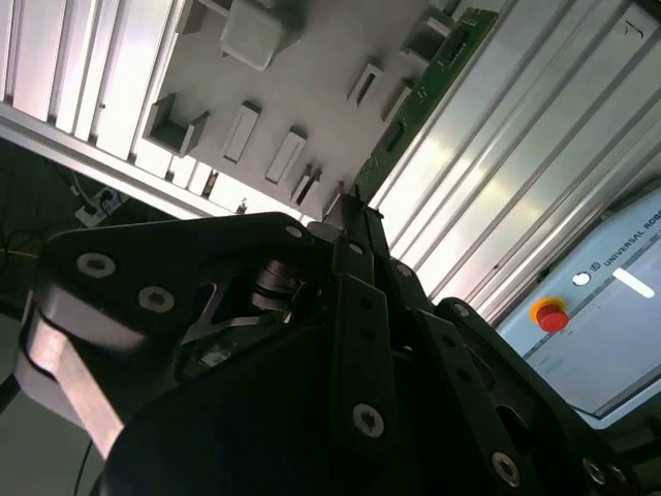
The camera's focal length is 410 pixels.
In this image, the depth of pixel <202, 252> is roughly 9.2 cm.
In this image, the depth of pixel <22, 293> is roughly 159.9 cm.
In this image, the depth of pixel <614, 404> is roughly 52.6 cm.
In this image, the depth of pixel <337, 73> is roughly 35.2 cm.
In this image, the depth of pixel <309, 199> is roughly 41.5 cm.
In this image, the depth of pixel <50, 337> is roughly 7.4 cm.
